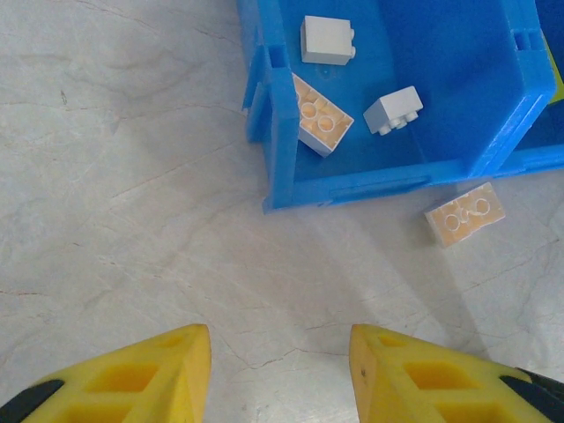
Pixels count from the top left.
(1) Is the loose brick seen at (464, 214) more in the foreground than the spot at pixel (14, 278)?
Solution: No.
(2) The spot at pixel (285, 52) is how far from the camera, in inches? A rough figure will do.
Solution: It's about 7 in away.
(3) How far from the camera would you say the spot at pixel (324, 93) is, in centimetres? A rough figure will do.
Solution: That's 29 cm.
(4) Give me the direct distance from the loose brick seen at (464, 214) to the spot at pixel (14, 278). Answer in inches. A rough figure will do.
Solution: Roughly 13 in in a straight line.
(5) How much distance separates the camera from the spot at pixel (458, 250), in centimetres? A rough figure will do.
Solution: Maybe 30 cm.
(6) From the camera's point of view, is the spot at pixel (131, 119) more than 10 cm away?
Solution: Yes.
